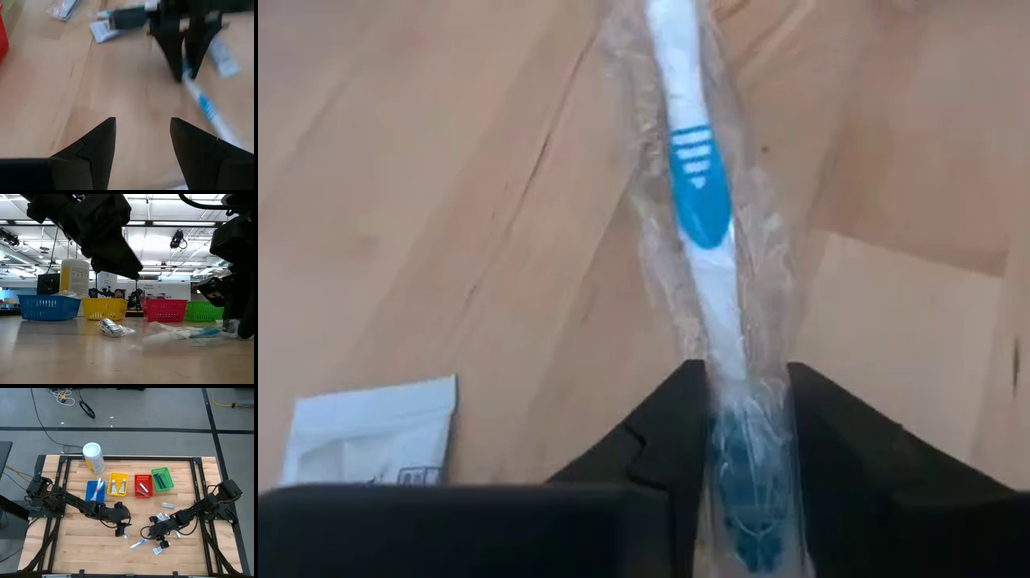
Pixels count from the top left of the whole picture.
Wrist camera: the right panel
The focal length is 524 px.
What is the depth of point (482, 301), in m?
0.119
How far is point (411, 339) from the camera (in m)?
0.117
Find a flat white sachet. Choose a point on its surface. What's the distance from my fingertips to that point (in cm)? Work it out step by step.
Where the fingertips would meet: pixel (753, 382), depth ≈ 10.9 cm
Flat white sachet: pixel (371, 433), depth ≈ 10.7 cm
Forward = object depth − fingertip depth = 10.7 − 10.9 = -0.2 cm
Right of the fingertips ≈ -7.9 cm
Down from the fingertips ≈ 1.0 cm
Total distance = √(forward² + right² + down²) = √((-0.2)² + (-7.9)² + 1.0²) = 8.0 cm
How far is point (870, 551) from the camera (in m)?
0.063
